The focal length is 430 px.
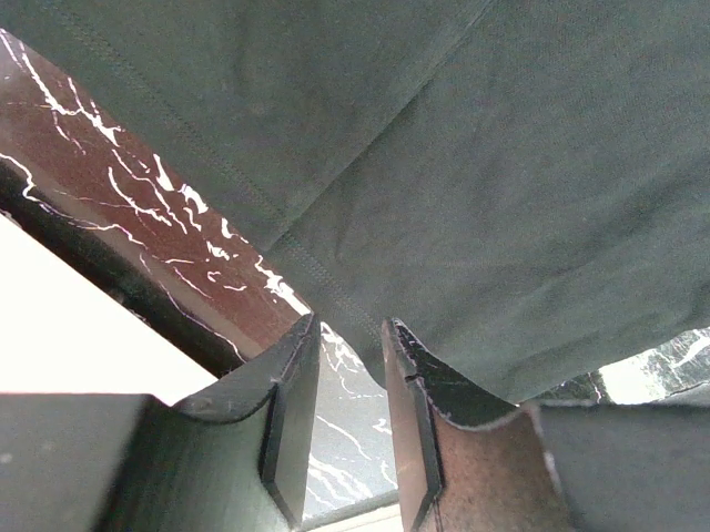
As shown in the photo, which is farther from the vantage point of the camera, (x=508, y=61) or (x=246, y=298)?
(x=246, y=298)

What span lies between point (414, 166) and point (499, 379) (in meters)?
0.14

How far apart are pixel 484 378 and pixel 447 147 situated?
0.450 feet

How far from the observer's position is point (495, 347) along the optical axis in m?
0.24

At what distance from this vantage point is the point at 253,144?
20.0 cm

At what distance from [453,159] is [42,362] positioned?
0.28 metres

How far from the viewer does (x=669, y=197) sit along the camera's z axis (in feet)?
0.59

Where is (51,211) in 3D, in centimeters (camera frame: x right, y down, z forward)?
(-17.2, -3.3, 24.1)

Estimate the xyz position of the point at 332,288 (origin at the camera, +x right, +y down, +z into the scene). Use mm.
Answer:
(-13, 10, 235)

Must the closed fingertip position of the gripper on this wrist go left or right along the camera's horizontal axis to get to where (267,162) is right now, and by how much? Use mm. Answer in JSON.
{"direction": "left", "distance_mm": 40}

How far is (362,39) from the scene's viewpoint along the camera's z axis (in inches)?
6.63

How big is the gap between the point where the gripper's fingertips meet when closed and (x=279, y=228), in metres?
0.09

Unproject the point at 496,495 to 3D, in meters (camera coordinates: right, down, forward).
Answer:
(0.014, 0.022, 0.042)

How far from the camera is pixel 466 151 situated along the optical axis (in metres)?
0.18

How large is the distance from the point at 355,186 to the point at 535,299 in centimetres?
10.6

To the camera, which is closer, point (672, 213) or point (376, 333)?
point (672, 213)

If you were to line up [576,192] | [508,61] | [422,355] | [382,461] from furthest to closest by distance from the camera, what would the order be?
[382,461]
[576,192]
[508,61]
[422,355]

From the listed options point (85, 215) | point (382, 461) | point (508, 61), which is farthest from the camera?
point (382, 461)

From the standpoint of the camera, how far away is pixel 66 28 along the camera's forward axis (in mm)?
186

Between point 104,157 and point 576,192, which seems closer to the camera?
point 576,192

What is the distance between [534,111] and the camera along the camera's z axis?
0.562 ft

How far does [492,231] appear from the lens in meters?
0.20

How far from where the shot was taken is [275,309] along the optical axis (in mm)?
250

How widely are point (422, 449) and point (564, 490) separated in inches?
1.41

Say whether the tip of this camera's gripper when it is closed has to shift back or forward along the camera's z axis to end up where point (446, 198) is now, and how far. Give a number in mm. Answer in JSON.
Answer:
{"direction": "forward", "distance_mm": 48}

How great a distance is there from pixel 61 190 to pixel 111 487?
0.26m

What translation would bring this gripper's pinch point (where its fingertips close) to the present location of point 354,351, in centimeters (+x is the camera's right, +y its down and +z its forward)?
(0.1, 2.9, 10.8)
